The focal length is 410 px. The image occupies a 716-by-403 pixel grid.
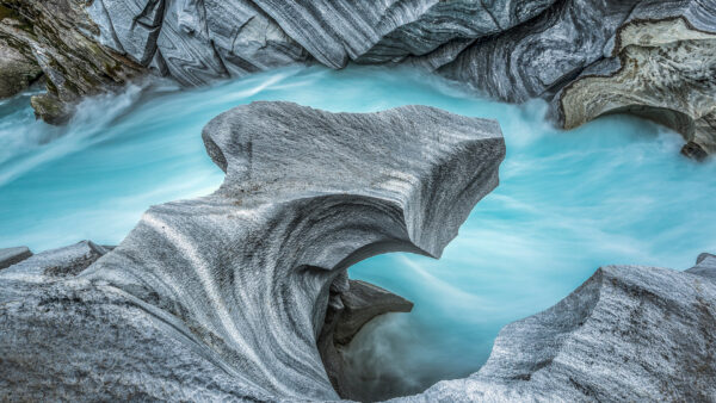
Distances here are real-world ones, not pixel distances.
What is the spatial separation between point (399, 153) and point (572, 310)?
1.58 meters

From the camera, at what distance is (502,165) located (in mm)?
6102

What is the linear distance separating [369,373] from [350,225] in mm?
1783

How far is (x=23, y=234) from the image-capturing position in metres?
5.82

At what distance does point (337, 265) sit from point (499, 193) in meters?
3.45

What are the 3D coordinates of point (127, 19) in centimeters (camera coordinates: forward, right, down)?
(631, -358, -282)

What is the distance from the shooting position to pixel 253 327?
243 cm

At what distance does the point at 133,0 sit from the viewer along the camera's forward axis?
6.18m

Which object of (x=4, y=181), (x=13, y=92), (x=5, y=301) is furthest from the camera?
(x=13, y=92)

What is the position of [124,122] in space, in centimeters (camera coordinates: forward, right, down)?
(707, -405, -138)

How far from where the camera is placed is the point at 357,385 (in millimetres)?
3863

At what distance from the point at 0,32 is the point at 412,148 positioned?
323 inches

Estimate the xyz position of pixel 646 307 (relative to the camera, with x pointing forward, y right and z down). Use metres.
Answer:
(2.13, 1.51, 0.55)

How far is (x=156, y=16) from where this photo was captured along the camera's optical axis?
20.9ft

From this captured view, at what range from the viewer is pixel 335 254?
3213 millimetres

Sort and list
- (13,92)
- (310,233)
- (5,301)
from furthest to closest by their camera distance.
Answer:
(13,92) > (310,233) > (5,301)

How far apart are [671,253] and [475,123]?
3329mm

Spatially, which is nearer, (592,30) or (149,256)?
(149,256)

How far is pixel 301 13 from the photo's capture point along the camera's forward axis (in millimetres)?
5797

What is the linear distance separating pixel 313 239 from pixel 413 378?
1.93 meters

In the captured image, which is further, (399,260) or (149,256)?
(399,260)

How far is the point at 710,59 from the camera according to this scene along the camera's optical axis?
14.7 feet

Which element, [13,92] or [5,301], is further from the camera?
[13,92]
